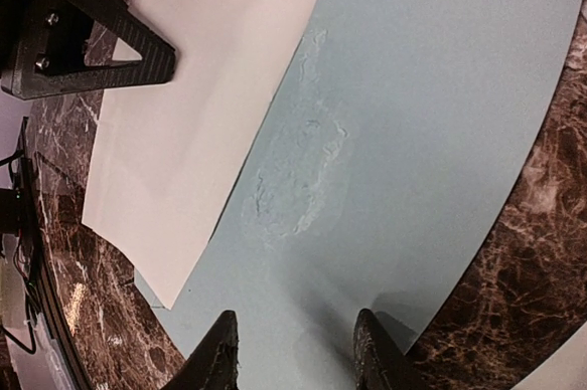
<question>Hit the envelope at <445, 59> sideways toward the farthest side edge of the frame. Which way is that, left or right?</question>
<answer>Left</answer>
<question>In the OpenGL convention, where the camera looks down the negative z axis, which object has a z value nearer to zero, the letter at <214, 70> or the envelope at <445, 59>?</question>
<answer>The envelope</answer>
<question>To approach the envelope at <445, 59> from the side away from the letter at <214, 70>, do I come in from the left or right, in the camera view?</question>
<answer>Right</answer>
